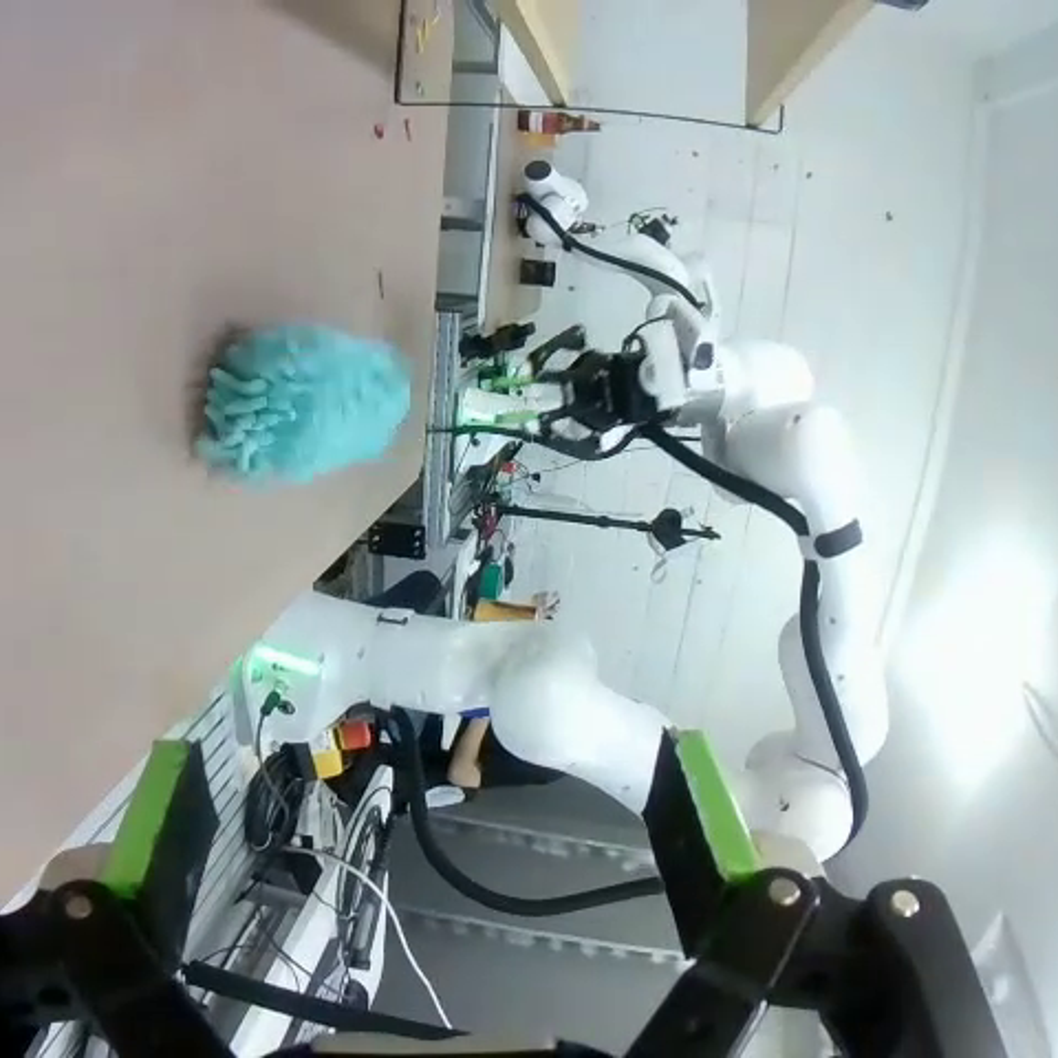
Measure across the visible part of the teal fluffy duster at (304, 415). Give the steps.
Actual size ≈ 10.0 cm
Endpoints: (304, 327), (304, 481)
Apparent size = 481 - 327 = 154 px
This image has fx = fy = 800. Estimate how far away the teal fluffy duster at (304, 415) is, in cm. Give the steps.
Distance from the camera = focal length * actual size / apparent size = 800 * 10.0 / 154 = 51.9 cm
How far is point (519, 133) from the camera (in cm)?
175.7
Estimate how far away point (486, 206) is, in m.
1.659
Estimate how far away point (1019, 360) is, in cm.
216.2
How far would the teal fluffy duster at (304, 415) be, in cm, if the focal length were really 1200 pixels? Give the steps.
Distance from the camera = focal length * actual size / apparent size = 1200 * 10.0 / 154 = 77.9 cm
